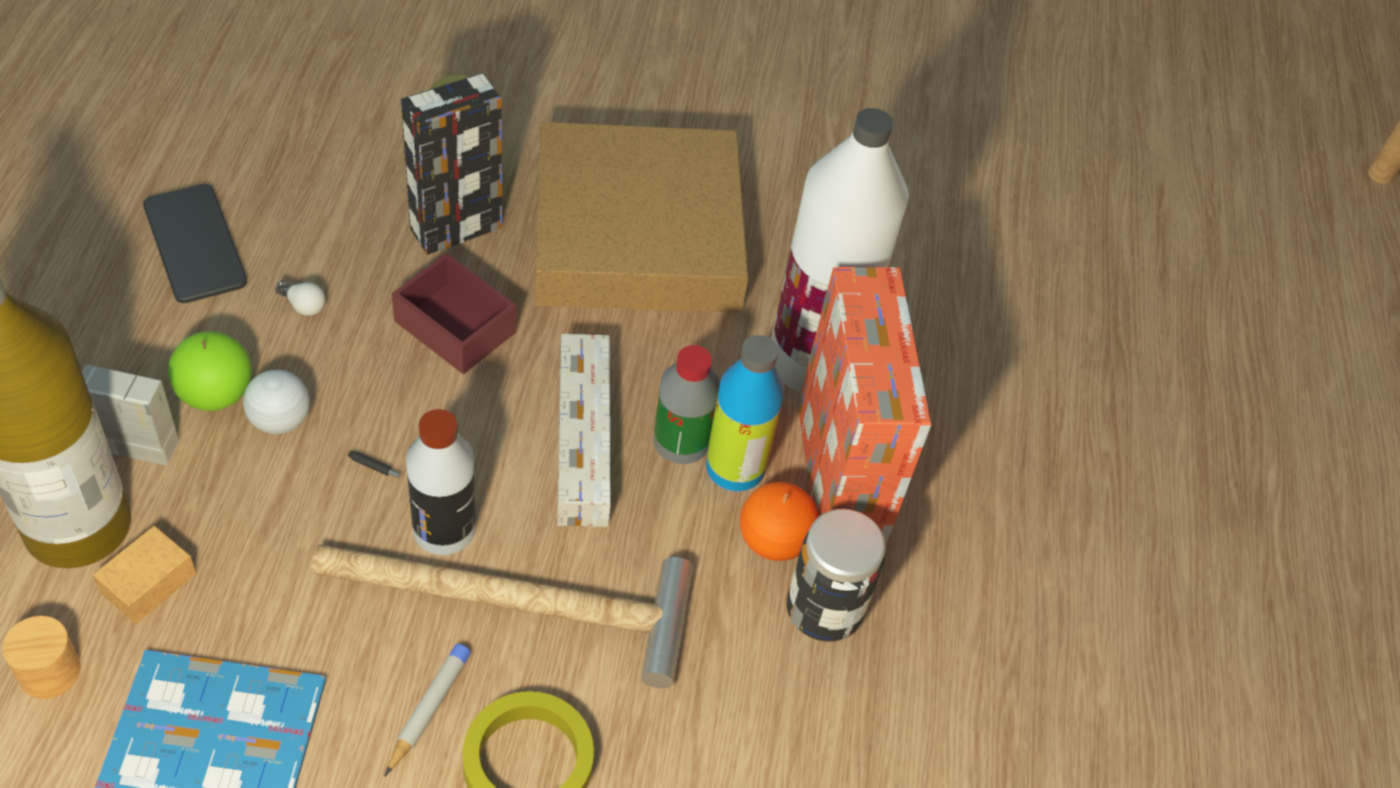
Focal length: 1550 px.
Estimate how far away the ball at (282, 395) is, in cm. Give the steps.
True span ≈ 5.5 cm
Opposite edges: (253, 424), (299, 379)
Apparent span = √((299 - 253)² + (424 - 379)²) = 64 px
Distance from the camera = focal length × true span / apparent span = 1550 × 5.5 / 64 = 133.2 cm
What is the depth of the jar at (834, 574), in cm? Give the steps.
True span ≈ 6.5 cm
Opposite edges: (797, 562), (874, 588)
Apparent span = √((874 - 797)² + (588 - 562)²) = 81 px
Distance from the camera = focal length × true span / apparent span = 1550 × 6.5 / 81 = 124.4 cm
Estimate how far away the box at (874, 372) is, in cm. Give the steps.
True span ≈ 20.6 cm
Opposite edges: (840, 508), (900, 269)
Apparent span = √((900 - 840)² + (508 - 269)²) = 246 px
Distance from the camera = focal length × true span / apparent span = 1550 × 20.6 / 246 = 129.8 cm
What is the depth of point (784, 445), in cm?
143.1
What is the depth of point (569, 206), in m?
1.513
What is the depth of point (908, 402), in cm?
122.3
